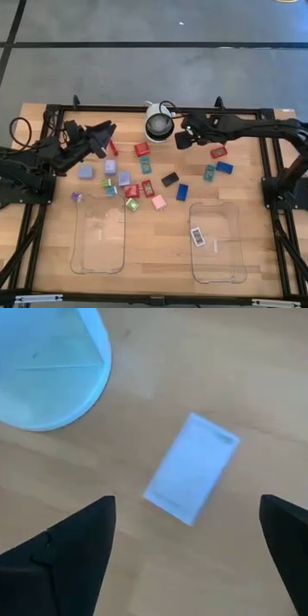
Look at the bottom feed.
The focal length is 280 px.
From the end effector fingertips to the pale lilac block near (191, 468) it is 66 mm.
